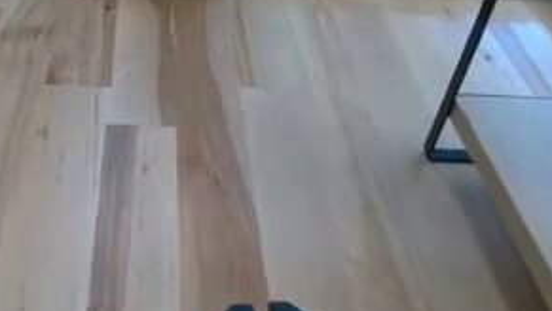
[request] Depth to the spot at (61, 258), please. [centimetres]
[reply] about 29.7 cm
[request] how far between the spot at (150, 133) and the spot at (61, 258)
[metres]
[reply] about 0.112 m
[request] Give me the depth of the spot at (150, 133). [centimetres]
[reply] about 38.4 cm
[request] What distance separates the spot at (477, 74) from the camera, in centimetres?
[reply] about 50.1 cm
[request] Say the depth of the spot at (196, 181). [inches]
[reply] about 14.1 in
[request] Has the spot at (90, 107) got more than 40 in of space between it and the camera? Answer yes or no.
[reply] no
